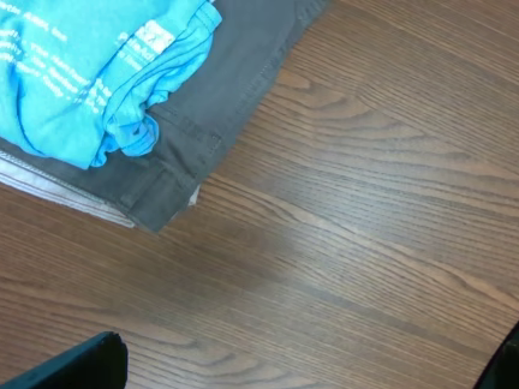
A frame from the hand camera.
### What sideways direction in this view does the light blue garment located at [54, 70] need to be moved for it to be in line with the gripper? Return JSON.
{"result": "right"}

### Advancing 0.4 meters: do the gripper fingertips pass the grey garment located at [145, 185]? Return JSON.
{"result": true}

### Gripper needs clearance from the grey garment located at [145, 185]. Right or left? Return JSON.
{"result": "right"}

